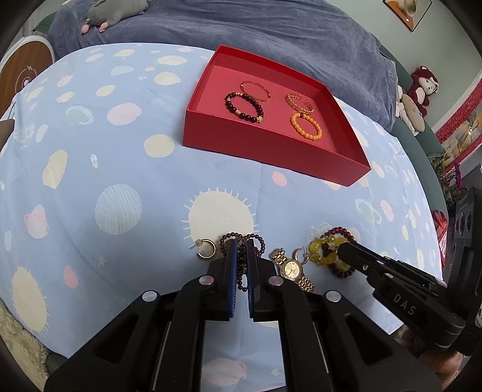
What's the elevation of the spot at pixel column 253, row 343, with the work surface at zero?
Approximately 0.0 cm

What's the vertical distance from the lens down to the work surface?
Approximately 15.1 cm

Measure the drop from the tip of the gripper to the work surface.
Approximately 2.6 cm

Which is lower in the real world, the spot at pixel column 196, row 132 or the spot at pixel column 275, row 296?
The spot at pixel column 196, row 132

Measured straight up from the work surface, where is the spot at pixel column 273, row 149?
Approximately 2.6 cm

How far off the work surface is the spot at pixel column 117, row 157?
Approximately 0.0 cm

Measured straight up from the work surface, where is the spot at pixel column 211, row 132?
Approximately 2.8 cm

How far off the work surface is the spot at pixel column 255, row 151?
Approximately 1.6 cm

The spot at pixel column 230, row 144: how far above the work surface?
Approximately 1.8 cm

